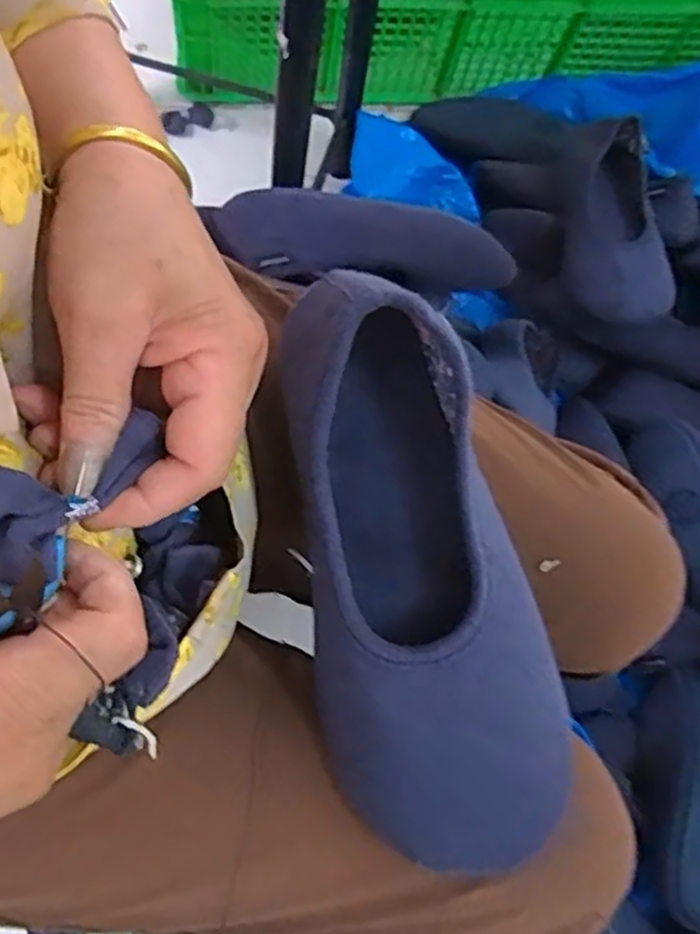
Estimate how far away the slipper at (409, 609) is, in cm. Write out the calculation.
Edges: (333, 271), (484, 875)
True span parallel to the image plane ≈ 25.4 cm
Span in the image = √((484 − 333)² + (875 − 271)²) = 623 px
Focal length ≈ 740 px
Depth = focal length × true span / span in the image = 740 × 25.4 / 623 = 30.2 cm
